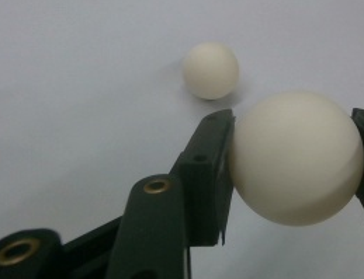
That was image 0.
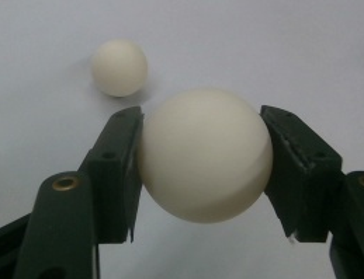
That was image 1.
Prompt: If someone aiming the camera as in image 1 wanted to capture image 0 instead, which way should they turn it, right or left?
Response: left

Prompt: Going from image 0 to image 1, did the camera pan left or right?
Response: right

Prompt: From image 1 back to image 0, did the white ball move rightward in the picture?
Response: yes

